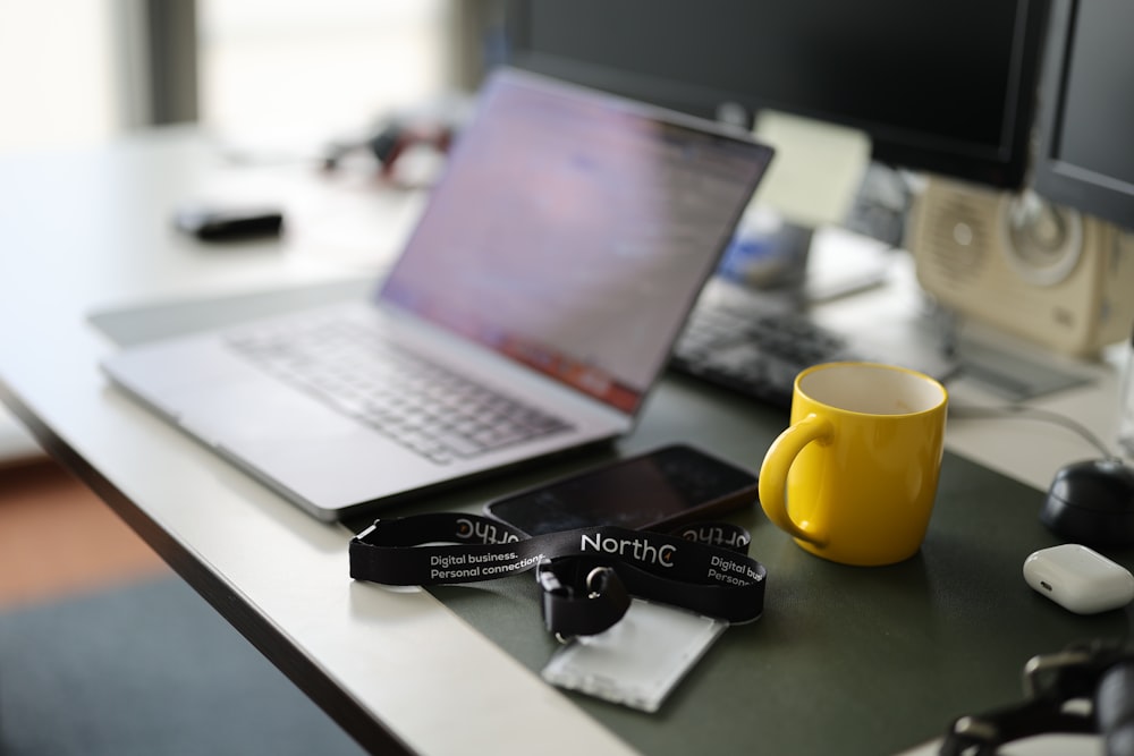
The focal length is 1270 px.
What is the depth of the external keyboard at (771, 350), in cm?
104.1
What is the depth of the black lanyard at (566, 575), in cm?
70.2
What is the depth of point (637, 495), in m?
0.808
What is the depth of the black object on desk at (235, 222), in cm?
141.4
